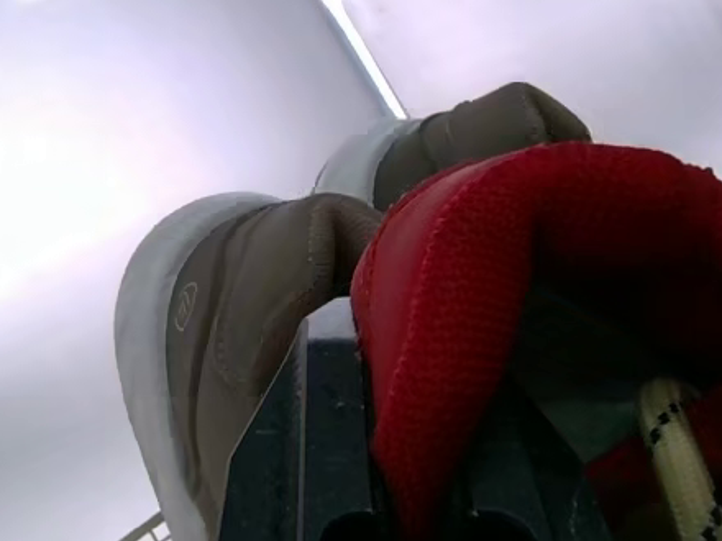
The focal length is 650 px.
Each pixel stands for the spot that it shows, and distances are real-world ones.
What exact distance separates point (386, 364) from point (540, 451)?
1.8 cm

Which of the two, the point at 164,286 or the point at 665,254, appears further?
the point at 164,286

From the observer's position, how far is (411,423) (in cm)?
6.1

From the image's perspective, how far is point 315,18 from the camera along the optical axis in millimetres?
1002

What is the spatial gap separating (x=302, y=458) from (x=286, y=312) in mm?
64

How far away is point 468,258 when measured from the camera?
6.3cm

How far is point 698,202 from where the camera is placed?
70 mm

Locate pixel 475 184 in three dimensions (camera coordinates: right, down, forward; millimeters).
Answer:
(11, -9, 65)

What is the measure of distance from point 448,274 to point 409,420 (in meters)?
0.014

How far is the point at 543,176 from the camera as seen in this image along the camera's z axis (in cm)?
6.7

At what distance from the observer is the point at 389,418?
2.46 inches

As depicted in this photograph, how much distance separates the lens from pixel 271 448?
0.067 m

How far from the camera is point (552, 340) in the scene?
84 mm

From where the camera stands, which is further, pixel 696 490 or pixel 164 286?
pixel 164 286

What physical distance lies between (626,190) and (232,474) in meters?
0.049

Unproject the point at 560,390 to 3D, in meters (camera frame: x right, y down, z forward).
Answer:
(0.026, 0.016, 0.085)

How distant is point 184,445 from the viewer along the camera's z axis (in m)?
0.152

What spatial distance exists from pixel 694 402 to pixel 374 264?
0.041 meters

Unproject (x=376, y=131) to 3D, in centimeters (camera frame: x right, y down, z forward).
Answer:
(0.5, -4.8, 22.4)

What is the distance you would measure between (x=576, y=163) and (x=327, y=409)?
0.036 meters

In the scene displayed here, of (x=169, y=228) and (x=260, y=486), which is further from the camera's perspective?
(x=169, y=228)
